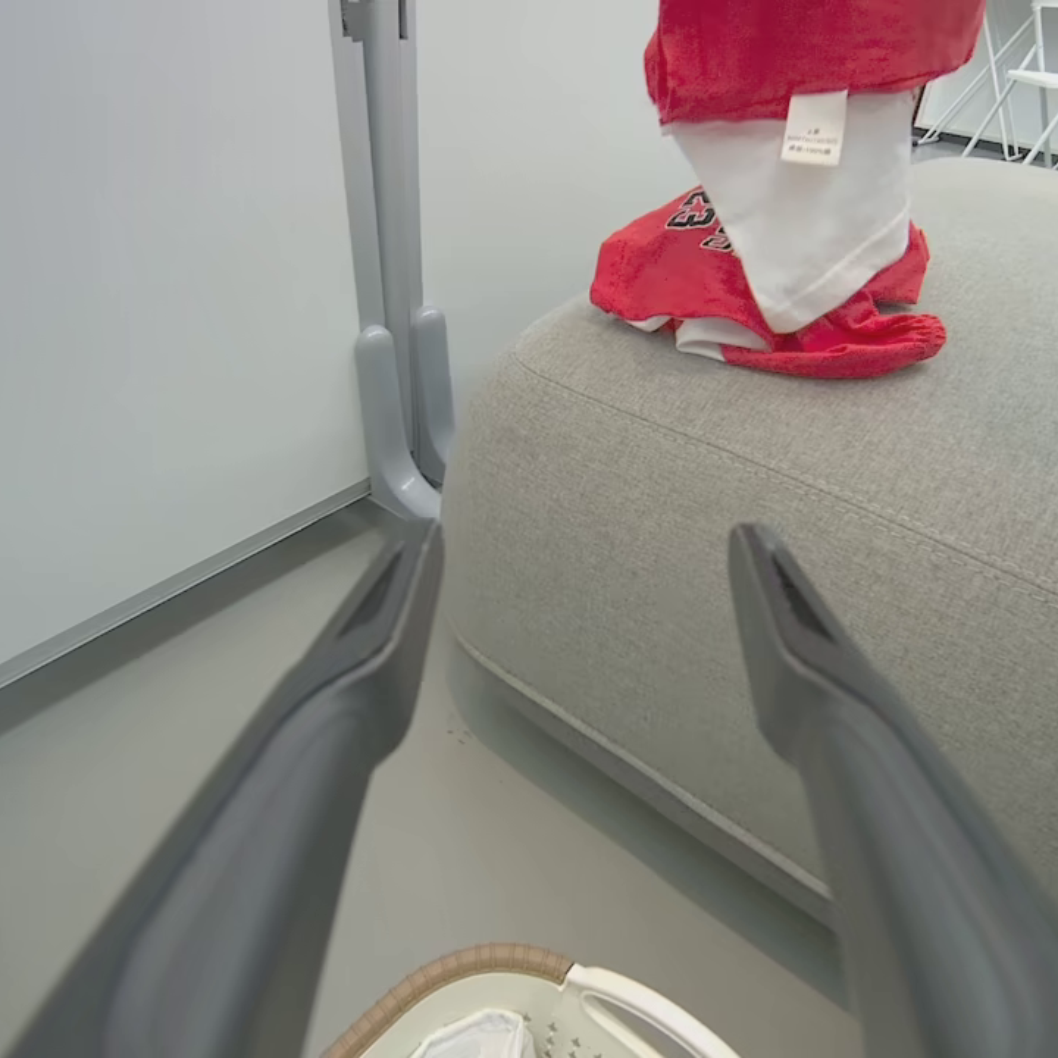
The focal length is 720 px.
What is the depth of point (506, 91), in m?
0.686
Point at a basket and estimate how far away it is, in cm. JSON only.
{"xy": [520, 979], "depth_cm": 35.6}
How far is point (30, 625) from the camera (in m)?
0.551
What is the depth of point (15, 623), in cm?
54.1
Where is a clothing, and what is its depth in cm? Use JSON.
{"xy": [742, 53], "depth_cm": 33.3}
